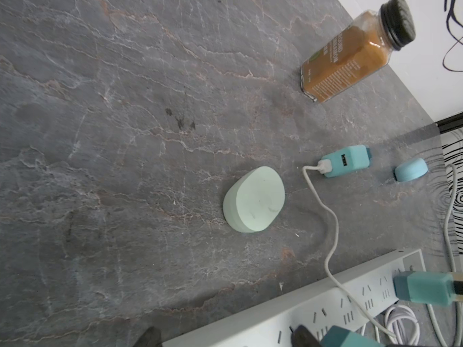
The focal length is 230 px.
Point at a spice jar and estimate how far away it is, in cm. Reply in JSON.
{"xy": [354, 52], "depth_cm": 23.0}
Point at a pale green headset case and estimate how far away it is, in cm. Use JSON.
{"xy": [254, 198], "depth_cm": 17.5}
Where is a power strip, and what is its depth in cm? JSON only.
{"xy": [260, 324], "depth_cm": 15.4}
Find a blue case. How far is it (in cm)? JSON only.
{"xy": [411, 170], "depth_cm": 38.5}
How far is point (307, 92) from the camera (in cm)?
28.1
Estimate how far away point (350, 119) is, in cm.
34.9
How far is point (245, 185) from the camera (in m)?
0.175
